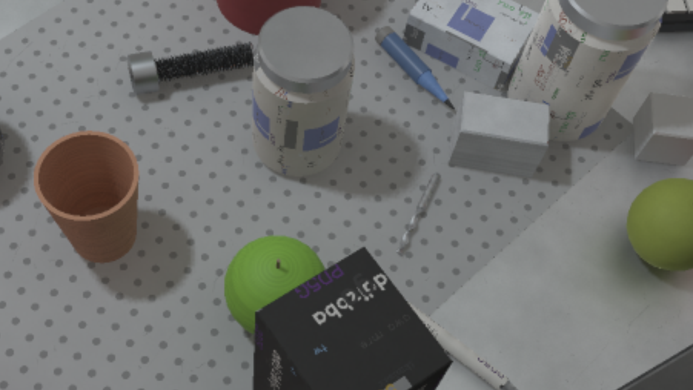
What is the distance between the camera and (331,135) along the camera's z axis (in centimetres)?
65.3

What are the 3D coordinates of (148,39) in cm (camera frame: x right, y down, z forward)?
(-15.8, -12.4, 74.0)

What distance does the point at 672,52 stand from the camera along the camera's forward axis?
2.577 feet

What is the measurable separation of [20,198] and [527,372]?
378 mm

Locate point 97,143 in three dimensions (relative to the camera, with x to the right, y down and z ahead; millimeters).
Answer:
(-163, -34, 603)

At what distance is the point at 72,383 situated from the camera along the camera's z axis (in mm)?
599

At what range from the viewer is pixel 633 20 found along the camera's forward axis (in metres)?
0.616

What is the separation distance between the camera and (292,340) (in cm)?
42.4

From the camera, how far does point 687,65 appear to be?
2.561 feet

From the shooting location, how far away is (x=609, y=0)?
0.622m

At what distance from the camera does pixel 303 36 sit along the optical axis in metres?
0.605
